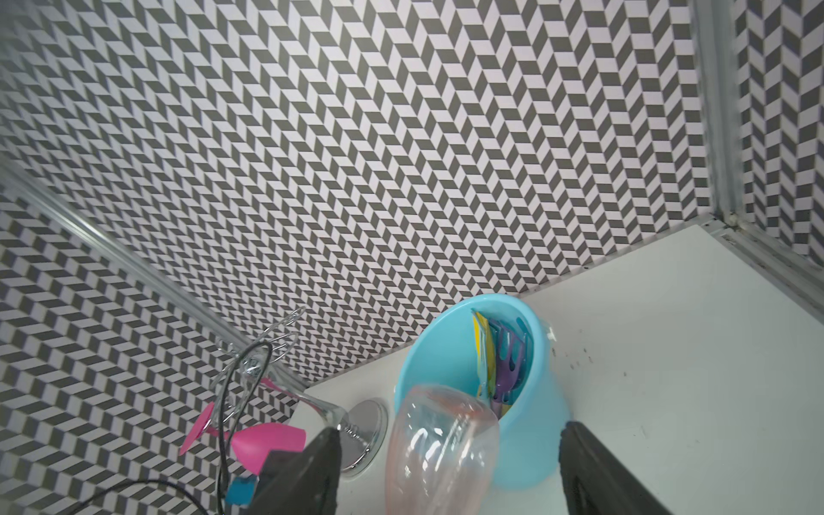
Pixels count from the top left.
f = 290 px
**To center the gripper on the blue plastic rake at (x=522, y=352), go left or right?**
right

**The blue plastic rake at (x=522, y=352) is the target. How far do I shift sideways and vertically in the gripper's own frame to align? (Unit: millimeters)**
right: 118; down: 184

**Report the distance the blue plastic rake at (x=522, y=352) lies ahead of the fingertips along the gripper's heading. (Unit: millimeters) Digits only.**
244

